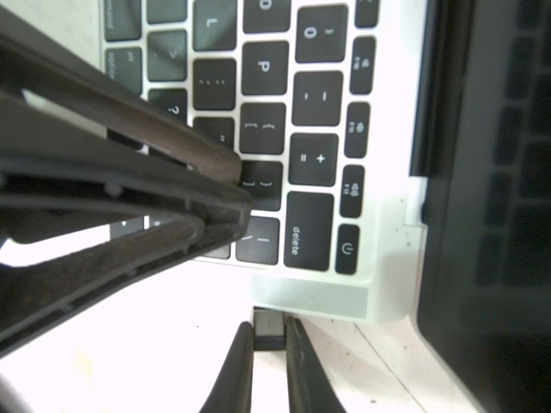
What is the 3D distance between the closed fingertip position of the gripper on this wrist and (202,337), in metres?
0.032

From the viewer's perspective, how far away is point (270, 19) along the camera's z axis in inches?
3.03

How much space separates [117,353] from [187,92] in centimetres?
11.9

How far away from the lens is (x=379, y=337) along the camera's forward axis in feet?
0.301

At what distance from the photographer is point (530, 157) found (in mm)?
69

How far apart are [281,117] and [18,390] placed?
19.4 centimetres

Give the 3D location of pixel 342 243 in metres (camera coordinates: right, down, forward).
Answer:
(0.023, 0.012, 0.082)

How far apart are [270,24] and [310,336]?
0.109m

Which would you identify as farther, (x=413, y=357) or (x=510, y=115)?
(x=413, y=357)

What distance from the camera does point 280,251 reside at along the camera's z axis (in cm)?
8.7

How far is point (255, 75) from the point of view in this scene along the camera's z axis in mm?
80

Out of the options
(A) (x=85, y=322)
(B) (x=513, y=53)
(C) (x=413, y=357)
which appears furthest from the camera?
(A) (x=85, y=322)

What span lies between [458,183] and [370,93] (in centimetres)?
3.8

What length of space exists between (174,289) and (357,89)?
0.104 meters

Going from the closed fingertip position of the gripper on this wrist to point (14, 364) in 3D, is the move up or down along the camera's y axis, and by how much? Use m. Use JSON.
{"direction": "down", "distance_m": 0.032}

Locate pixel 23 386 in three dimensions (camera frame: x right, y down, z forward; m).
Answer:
(-0.137, 0.092, 0.123)

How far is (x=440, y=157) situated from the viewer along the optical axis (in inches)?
2.91

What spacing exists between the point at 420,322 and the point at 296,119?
77mm

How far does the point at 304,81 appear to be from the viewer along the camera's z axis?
78mm

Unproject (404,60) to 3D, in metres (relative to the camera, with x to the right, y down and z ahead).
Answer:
(0.040, -0.042, 0.073)

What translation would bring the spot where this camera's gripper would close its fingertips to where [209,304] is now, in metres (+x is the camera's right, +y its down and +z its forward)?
(-0.026, -0.009, 0.005)

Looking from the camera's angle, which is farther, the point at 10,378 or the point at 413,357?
the point at 10,378

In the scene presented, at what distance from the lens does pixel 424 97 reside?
73 mm

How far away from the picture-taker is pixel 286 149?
0.082 meters

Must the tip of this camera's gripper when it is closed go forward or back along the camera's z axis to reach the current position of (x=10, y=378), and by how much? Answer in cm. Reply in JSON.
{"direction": "forward", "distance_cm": 2.8}

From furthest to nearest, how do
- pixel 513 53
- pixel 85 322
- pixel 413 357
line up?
pixel 85 322, pixel 413 357, pixel 513 53

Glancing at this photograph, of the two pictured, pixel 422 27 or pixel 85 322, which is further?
pixel 85 322
